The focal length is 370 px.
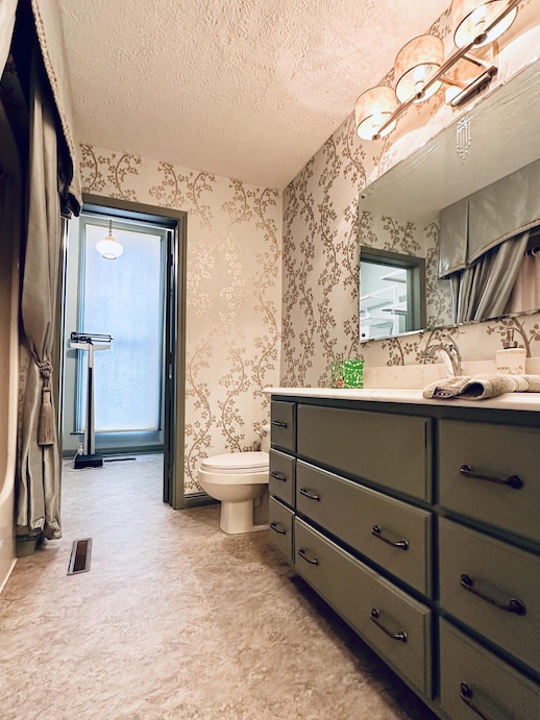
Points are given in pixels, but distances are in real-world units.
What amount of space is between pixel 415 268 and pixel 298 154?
1375 millimetres

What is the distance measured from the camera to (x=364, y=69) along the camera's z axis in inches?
74.8

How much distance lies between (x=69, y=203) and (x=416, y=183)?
1740mm

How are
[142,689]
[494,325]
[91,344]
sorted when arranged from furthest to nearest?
[91,344] → [494,325] → [142,689]

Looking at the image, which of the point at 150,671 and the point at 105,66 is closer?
the point at 150,671

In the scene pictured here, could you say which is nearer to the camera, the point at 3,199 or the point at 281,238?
the point at 3,199

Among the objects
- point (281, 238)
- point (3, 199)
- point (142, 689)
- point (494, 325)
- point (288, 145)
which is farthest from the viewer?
point (281, 238)

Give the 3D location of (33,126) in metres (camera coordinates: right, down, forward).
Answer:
(-0.94, -0.92, 1.46)

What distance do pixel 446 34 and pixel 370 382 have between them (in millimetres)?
1507

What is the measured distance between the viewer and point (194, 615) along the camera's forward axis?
1344 mm

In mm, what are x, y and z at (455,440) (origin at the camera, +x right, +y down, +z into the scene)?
(407, 181, 826)

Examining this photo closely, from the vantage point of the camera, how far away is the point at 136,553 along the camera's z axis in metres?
1.83

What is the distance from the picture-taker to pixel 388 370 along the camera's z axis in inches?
72.0

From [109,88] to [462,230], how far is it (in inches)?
75.0

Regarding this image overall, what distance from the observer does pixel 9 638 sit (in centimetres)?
118

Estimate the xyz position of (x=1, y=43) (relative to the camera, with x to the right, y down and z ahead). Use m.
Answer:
(-0.64, -0.75, 0.87)

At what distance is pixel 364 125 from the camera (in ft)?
6.01

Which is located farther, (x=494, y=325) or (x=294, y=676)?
(x=494, y=325)

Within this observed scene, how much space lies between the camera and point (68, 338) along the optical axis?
4072 mm

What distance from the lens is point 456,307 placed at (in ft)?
4.87

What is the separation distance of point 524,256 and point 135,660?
1817 millimetres

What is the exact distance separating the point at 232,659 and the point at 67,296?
13.2 feet

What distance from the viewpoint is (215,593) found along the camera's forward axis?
150cm
